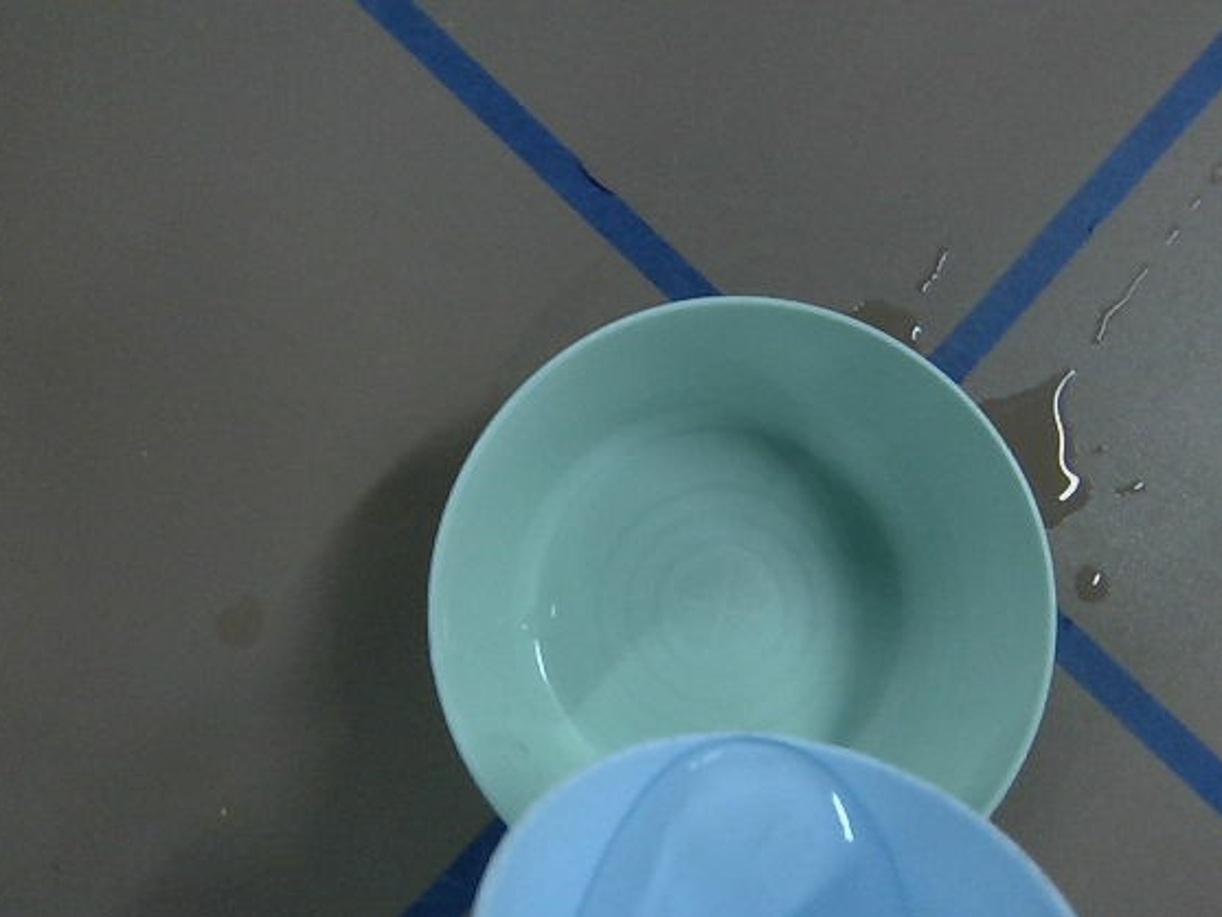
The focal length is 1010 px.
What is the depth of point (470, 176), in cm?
24.7
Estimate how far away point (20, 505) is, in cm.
23.3
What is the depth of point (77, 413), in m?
0.236
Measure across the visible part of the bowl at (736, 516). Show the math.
Physical size ≈ 11.8 cm
Edges: (433, 561), (1047, 550)
Apparent size = √((1047 − 433)² + (561 − 550)²) = 614 px
